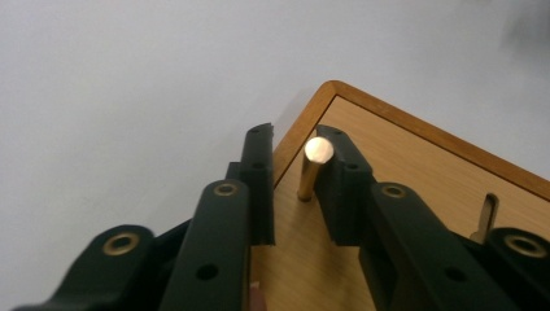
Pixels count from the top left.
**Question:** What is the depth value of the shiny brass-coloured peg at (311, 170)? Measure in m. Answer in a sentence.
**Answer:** From where the picture was taken, the shiny brass-coloured peg at (311, 170) is about 0.090 metres away.

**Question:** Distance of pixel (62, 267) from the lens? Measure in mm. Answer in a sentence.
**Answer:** From the viewpoint of this photo, pixel (62, 267) is 113 millimetres away.

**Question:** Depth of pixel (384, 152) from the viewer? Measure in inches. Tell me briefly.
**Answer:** Pixel (384, 152) is at a depth of 4.7 inches.

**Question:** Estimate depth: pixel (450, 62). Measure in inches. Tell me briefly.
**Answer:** Pixel (450, 62) sits 7.0 inches from the camera.

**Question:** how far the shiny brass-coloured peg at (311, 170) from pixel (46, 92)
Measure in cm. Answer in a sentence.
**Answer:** The actual distance between the shiny brass-coloured peg at (311, 170) and pixel (46, 92) is close to 15.5 centimetres.

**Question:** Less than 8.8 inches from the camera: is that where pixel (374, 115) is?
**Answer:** yes

